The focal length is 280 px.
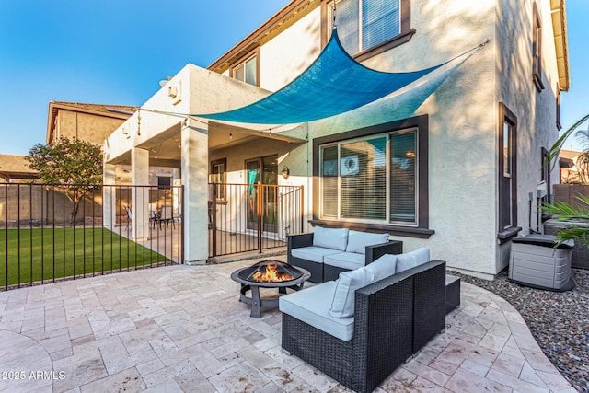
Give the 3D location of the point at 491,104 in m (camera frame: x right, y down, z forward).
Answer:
(3.30, -1.54, 4.66)

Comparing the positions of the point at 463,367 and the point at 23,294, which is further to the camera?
the point at 23,294

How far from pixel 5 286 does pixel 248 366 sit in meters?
4.64

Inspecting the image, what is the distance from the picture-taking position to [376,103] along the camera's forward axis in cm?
619

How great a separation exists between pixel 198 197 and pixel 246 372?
4.10 meters

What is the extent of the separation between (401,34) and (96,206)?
53.9 ft

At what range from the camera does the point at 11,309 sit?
3.52 meters

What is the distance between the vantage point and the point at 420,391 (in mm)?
2057

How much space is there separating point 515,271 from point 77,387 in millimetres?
5807

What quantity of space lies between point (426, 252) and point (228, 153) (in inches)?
357

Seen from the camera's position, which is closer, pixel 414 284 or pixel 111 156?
pixel 414 284

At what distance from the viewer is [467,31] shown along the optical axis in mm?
4988

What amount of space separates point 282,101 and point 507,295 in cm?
459

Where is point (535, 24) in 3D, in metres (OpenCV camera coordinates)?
(6.25, -4.47, 7.23)

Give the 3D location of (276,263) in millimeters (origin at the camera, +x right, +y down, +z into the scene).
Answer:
(-240, 899, 3729)

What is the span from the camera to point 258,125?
686cm

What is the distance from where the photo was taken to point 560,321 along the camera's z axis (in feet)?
10.8

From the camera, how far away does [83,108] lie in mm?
15312

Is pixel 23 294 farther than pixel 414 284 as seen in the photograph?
Yes

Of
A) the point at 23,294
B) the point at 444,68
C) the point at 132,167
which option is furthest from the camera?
the point at 132,167

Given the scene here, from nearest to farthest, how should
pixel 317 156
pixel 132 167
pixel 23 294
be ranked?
pixel 23 294
pixel 317 156
pixel 132 167

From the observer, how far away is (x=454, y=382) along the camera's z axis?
7.09ft

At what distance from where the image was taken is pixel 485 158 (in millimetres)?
4684
